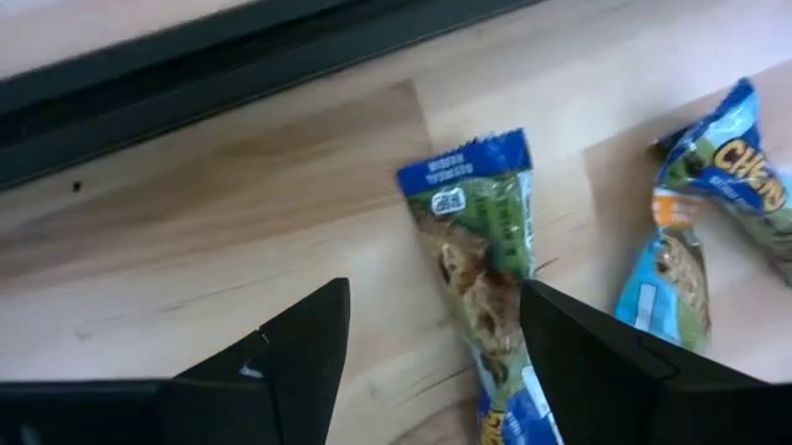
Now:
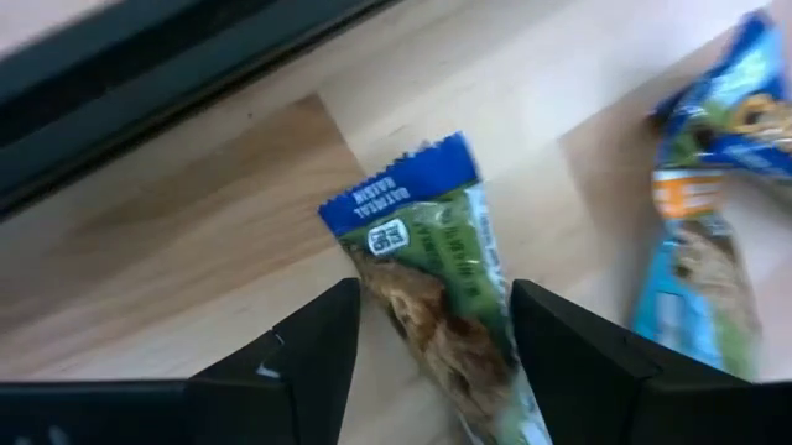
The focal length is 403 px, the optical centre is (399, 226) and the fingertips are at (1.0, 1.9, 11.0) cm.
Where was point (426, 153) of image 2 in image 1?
[491, 141]
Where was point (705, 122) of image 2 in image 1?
[696, 156]
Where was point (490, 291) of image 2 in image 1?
[524, 253]
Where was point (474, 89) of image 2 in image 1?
[527, 99]
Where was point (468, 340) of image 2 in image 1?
[501, 289]
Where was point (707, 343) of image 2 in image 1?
[672, 327]
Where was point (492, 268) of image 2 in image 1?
[527, 237]
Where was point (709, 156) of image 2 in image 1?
[696, 182]
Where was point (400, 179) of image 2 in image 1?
[468, 157]
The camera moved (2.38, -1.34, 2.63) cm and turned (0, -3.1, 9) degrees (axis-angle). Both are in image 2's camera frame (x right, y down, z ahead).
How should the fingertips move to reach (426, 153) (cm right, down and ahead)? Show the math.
Match in image 1: (491, 141)
Lens distortion: small
Without the rotation = (491, 141) rotated by (0, 3.1, -9) degrees = (499, 125)
Shift in x = 499 - 426 = 73 px
Pixels from centre = 499 - 399 = 100 px
Depth = (focal length * move right - pixels from centre * move ahead) / shift = (403 * 2.38 - 100 * 2.63) / 73 = (959.14 - 263) / 73 = 696.14 / 73 = 9.5 cm
Right of the camera = (x - centre x) * depth / focal length = (426 - 399) * 9.5 / 403 = 0.6 cm
Down from the camera = (y - centre y) * depth / focal length = (153 - 226) * 9.5 / 403 = -1.7 cm
From the fingertips = (right, down, depth) - fingertips = (0.6, -1.7, 9.5) - (1.0, 1.9, 11.0) = (-0.4, -3.6, -1.5) cm
Between the fingers? no
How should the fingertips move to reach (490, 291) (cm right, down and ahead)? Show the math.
Match in image 1: (524, 253)
Lens distortion: small
Without the rotation = (524, 253) rotated by (0, 3.1, -9) degrees = (551, 232)
Shift in x = 551 - 490 = 61 px
Pixels from centre = 551 - 399 = 152 px
Depth = (focal length * move right - pixels from centre * move ahead) / shift = (403 * 2.38 - 152 * 2.63) / 61 = (959.14 - 399.76) / 61 = 559.38 / 61 = 9.2 cm
Right of the camera = (x - centre x) * depth / focal length = (490 - 399) * 9.2 / 403 = 2.1 cm
Down from the camera = (y - centre y) * depth / focal length = (291 - 226) * 9.2 / 403 = 1.5 cm
From the fingertips = (right, down, depth) - fingertips = (2.1, 1.5, 9.2) - (1.0, 1.9, 11.0) = (1.1, -0.4, -1.8) cm
Between the fingers? maybe
